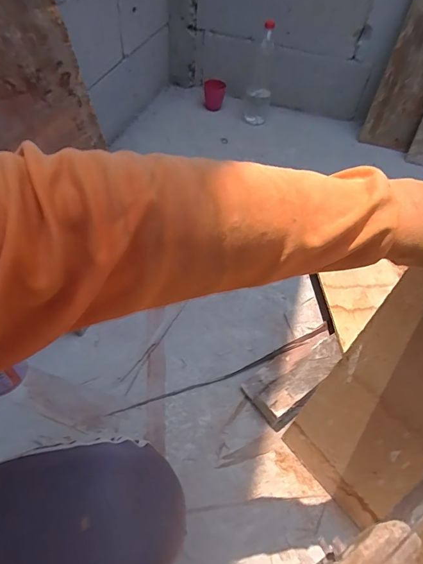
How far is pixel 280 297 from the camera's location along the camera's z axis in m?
0.897

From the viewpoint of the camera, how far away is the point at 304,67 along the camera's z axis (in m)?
1.246

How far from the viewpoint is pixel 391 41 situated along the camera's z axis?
1.177 m

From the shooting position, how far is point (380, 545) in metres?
0.173

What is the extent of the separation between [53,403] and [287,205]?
65.4 cm

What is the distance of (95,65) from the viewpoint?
0.971 m

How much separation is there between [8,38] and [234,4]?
0.910 meters

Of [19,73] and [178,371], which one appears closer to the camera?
[19,73]

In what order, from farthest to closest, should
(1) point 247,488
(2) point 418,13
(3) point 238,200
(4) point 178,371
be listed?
1. (2) point 418,13
2. (4) point 178,371
3. (1) point 247,488
4. (3) point 238,200

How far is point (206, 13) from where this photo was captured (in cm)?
123.6

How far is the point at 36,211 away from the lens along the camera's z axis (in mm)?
186

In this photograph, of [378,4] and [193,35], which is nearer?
[378,4]

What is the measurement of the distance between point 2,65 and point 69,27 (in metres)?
0.393

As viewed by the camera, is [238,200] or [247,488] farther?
[247,488]

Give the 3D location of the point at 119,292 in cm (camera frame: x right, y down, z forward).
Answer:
(-5.9, 0.7, 24.6)

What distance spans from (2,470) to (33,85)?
1.756ft

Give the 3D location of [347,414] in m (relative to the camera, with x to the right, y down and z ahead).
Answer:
(0.194, 0.188, 0.539)

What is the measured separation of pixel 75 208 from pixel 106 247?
0.025 m

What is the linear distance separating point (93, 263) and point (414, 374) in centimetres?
38.7

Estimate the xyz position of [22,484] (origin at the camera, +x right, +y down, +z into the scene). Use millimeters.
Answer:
(-155, 166, 313)

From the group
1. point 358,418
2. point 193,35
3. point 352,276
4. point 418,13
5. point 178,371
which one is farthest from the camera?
point 193,35

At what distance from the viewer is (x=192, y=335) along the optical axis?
0.823 m

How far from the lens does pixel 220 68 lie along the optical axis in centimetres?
134.6
